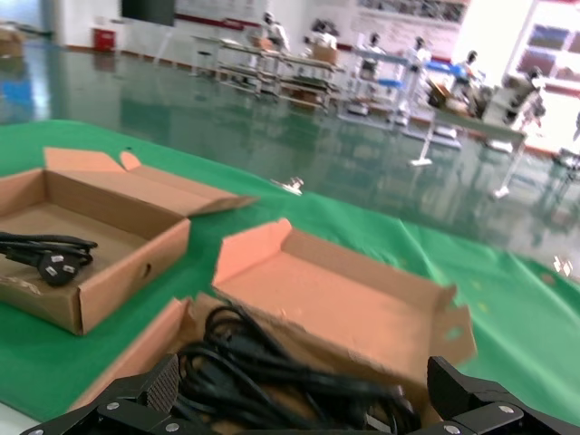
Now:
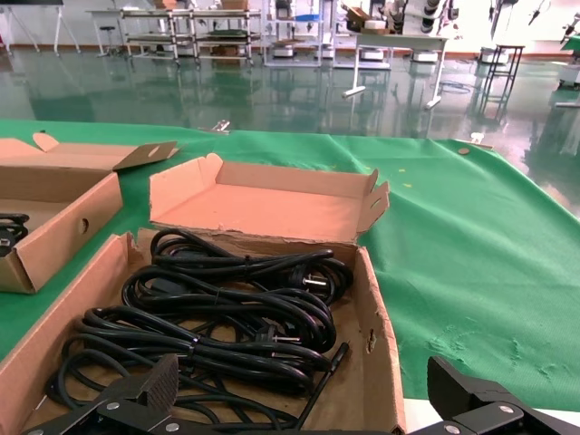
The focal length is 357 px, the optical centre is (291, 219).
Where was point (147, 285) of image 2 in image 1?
[194, 365]
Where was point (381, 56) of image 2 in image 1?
[453, 134]
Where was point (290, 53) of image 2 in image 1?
[364, 112]
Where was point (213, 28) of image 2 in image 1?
[298, 73]
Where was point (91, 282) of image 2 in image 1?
[141, 352]
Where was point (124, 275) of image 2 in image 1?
[173, 341]
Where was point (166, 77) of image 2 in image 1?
[243, 107]
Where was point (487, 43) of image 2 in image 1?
[567, 145]
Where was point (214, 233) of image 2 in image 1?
[275, 322]
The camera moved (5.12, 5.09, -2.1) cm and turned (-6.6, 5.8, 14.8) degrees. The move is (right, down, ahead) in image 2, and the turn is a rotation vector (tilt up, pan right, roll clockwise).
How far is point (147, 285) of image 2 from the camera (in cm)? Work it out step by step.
In image 1: (194, 365)
Lens distortion: small
Without the rotation = (194, 365) rotated by (6.6, -5.8, -14.8) degrees = (195, 346)
Disparity in y = 346 − 285 = 61 px
Pixels from centre = 346 − 219 = 127 px
Depth = (focal length × move down − pixels from centre × move ahead) ÷ disparity = (357 × 5.09 − 127 × (-2.1)) ÷ 61 = (1817.13 − (-266.7)) ÷ 61 = 2083.83 ÷ 61 = 34.2 cm
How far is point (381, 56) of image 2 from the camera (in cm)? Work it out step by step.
In image 1: (453, 134)
Lens distortion: small
Without the rotation = (453, 134) rotated by (6.6, -5.8, -14.8) degrees = (385, 59)
Disparity in x = 385 − 381 = 4 px, too small to triangulate
Depth ≈ 427.3 cm
